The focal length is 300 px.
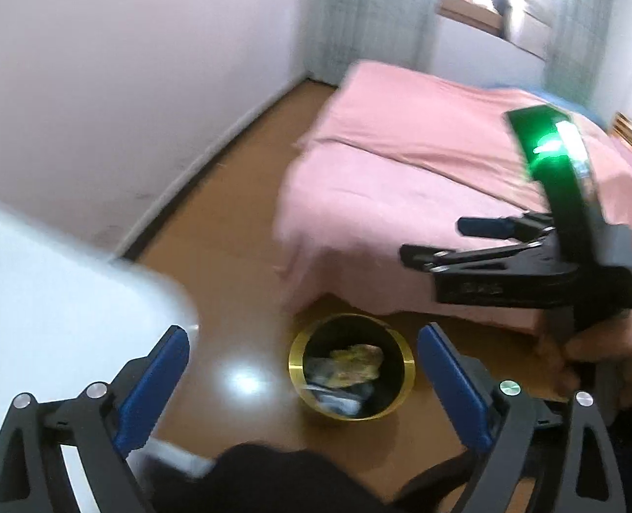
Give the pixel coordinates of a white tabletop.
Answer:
(5, 280)

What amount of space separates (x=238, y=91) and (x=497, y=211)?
133.5cm

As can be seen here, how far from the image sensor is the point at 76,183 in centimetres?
59.2

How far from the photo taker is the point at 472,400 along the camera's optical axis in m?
0.082

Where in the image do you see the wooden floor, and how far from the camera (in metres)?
(221,231), 1.125 metres

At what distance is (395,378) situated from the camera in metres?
0.645

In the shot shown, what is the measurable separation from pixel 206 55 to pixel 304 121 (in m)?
1.043

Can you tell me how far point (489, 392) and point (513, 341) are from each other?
1.123 meters

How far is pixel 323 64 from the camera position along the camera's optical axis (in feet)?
7.881

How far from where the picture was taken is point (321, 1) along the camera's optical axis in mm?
1918

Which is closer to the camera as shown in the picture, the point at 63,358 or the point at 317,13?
the point at 63,358

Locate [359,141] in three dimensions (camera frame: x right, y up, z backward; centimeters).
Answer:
(13.1, 33.6, -83.6)

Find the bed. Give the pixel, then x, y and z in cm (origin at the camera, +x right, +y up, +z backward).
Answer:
[437, 172], at (36.5, 24.7, -82.6)

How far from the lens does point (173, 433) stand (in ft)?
2.012

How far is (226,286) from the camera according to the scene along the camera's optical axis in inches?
37.57

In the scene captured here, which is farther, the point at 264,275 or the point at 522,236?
the point at 264,275

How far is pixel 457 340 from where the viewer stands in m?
0.916

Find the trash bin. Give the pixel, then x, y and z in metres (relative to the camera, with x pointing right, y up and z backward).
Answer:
[352,378], at (0.092, -0.302, -0.701)

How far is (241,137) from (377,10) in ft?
5.716

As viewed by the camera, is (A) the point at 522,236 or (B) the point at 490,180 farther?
(B) the point at 490,180

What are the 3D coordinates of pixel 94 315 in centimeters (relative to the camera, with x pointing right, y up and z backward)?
(-14.1, -4.0, -15.2)
